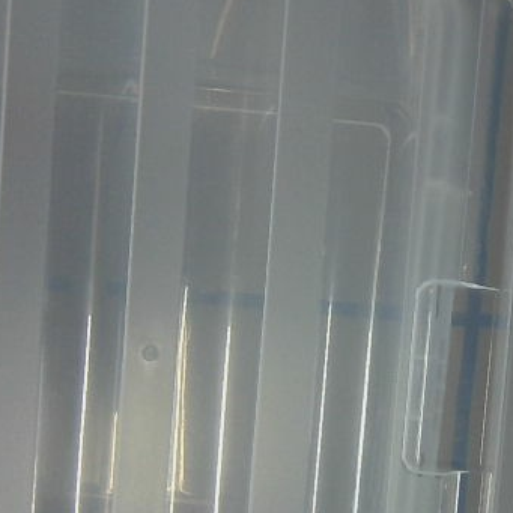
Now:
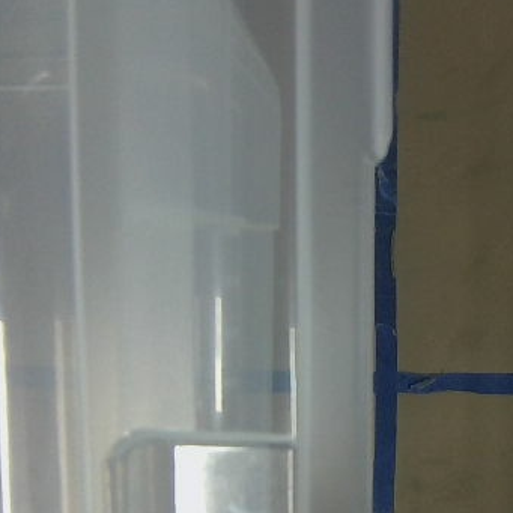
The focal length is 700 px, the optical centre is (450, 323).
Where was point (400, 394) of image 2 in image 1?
[481, 329]
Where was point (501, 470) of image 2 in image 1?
out of view
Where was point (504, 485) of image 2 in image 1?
out of view
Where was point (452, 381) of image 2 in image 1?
out of view
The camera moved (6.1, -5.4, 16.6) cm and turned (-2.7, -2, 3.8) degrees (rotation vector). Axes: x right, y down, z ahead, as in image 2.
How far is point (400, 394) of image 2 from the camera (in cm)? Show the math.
Match in image 1: (481, 329)
Lens distortion: small
Corrected for the turn = (481, 329) rotated by (2.7, 2, -3.8) degrees = (505, 293)
Shift in x = 505 - 400 = 105 px
Pixels from centre = 505 - 450 = 55 px
Depth = (focal length * move right - pixels from centre * move ahead) / shift = (700 * 6.1 - 55 * 16.6) / 105 = (4270 - 913) / 105 = 3357 / 105 = 32.0 cm
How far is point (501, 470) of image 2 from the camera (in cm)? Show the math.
Match in image 1: out of view, so can't triangulate
Depth by eye ~ 32.4 cm
